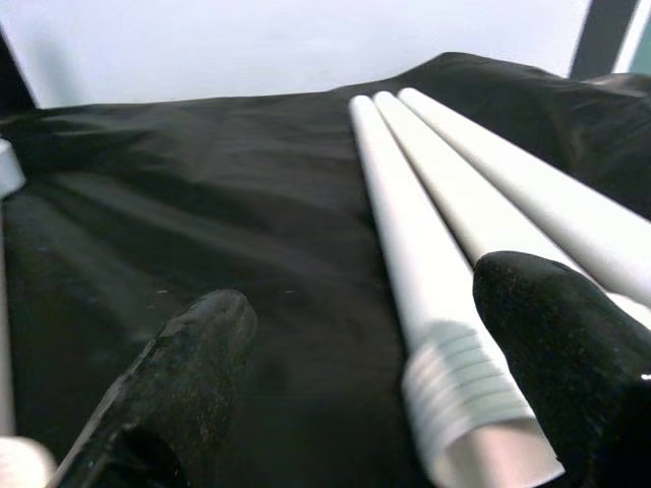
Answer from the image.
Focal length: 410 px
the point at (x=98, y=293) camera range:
0.224 metres.
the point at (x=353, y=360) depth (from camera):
0.180 metres.
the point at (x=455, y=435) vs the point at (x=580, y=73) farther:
The point at (x=580, y=73).
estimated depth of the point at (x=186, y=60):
0.561 metres.
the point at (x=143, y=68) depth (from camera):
0.566 metres.
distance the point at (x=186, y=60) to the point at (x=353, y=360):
0.524 metres.
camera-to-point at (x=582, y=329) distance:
0.064 metres.
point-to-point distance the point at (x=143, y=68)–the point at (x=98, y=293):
0.451 metres.
